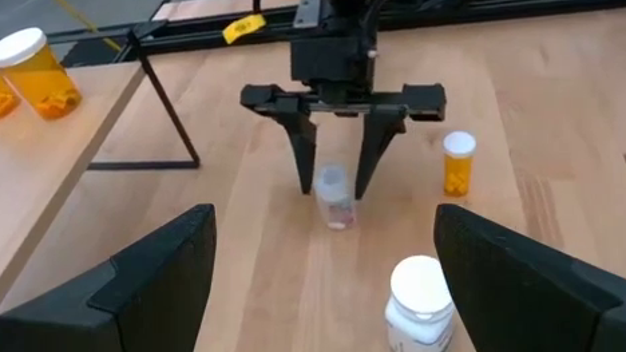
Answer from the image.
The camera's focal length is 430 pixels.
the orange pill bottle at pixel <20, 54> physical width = 4 cm
